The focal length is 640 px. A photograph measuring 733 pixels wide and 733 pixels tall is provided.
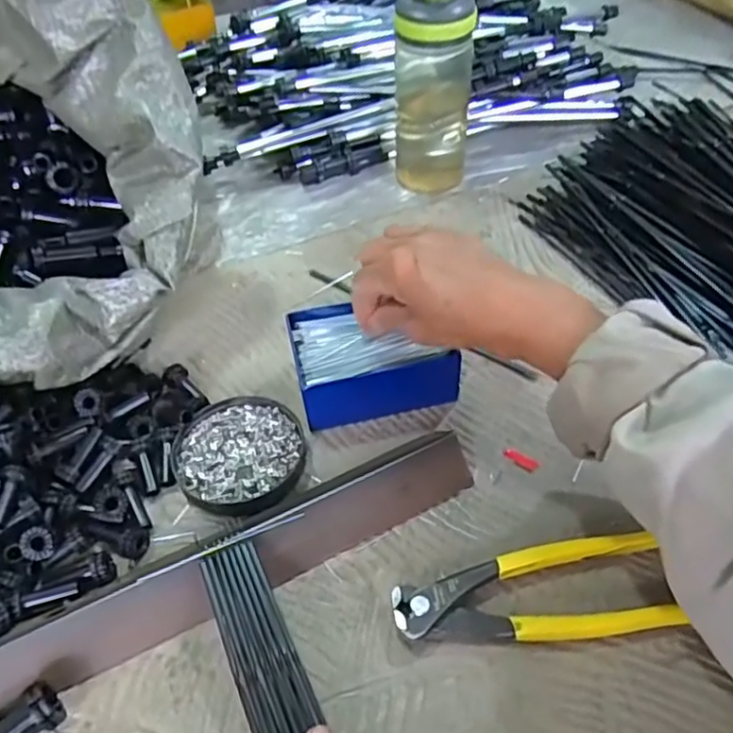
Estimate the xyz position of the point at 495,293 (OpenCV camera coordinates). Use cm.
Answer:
(7.0, -4.0, 34.9)

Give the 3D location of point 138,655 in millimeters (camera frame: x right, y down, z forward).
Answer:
(-123, 155, 348)

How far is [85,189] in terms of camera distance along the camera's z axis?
0.519m

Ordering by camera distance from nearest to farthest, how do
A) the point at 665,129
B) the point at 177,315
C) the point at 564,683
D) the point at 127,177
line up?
the point at 564,683 < the point at 127,177 < the point at 177,315 < the point at 665,129

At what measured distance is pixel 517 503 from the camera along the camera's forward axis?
0.400 meters

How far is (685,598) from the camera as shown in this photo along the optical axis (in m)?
0.311

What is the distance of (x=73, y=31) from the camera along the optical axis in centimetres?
44.5

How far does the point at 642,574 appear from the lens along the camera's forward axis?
359 millimetres

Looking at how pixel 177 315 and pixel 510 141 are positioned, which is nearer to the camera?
pixel 177 315

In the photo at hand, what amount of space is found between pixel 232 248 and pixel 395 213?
0.161 meters

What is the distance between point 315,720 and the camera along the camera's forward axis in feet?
1.012

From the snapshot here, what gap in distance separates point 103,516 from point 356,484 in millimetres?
153

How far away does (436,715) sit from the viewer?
318mm

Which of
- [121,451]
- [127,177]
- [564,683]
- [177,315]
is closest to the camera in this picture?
[564,683]

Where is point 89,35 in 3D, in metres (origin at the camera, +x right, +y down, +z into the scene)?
(-0.193, -0.230, 0.448)

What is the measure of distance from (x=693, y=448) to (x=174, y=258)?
34.4cm

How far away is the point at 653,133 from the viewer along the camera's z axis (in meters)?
0.630

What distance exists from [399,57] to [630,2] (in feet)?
2.120

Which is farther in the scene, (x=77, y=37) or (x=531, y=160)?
(x=531, y=160)

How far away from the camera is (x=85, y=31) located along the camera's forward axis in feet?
1.468

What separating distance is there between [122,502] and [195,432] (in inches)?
2.68

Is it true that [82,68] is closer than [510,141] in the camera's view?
Yes

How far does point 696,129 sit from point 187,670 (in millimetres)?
626
